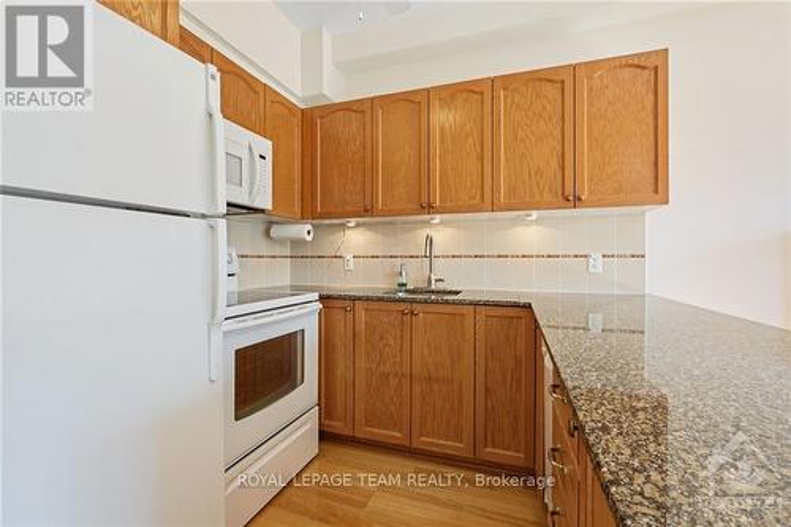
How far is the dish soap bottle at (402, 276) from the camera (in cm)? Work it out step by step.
Opposite edges: (402, 263), (401, 292)
True size ≈ 19.7 cm
Size in the image = √((402 - 401)² + (292 - 263)²) = 29 px
Focal length ≈ 370 px
Depth = focal length · true size / size in the image = 370 · 19.7 / 29 = 251.3 cm
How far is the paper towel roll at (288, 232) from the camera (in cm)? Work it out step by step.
Opposite edges: (267, 232), (314, 232)
True size ≈ 31.4 cm
Size in the image = 314 - 267 = 47 px
Depth = focal length · true size / size in the image = 370 · 31.4 / 47 = 247.2 cm
